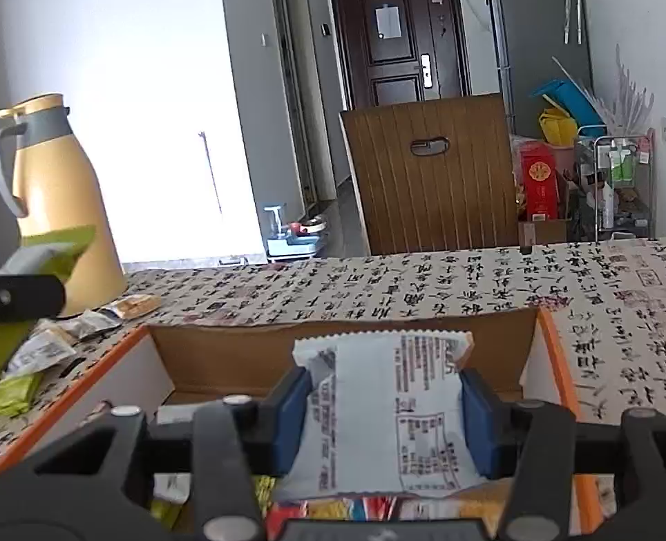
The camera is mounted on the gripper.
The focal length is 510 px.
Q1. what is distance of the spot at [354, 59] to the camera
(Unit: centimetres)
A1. 464

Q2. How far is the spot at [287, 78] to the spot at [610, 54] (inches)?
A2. 89

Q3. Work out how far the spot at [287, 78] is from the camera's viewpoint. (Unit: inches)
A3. 141

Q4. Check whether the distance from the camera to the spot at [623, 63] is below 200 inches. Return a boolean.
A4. true

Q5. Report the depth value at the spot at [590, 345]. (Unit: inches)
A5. 16

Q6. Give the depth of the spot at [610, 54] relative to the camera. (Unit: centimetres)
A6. 216

